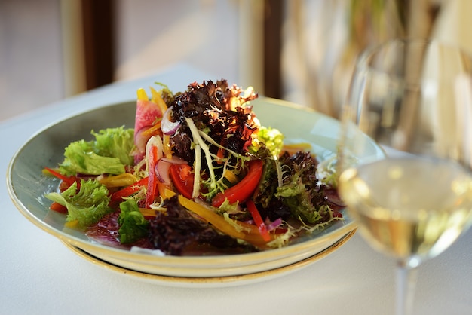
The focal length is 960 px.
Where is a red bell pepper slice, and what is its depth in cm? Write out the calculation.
Position in the image: (151, 175)
Edge pixels: (148, 207), (154, 145)
Apparent size = sqrt((154 - 148)^2 + (207 - 145)^2) = 62 px
Actual size ≈ 4.2 cm
Distance from the camera = focal length * actual size / apparent size = 960 * 4.2 / 62 = 65.0 cm
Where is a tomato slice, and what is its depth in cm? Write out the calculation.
Position in the image: (242, 185)
Edge pixels: (216, 207), (263, 165)
Apparent size = sqrt((263 - 216)^2 + (207 - 165)^2) = 63 px
Actual size ≈ 4.2 cm
Distance from the camera = focal length * actual size / apparent size = 960 * 4.2 / 63 = 64.0 cm
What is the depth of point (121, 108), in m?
0.763
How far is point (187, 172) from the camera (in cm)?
64.8
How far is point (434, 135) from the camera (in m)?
0.501
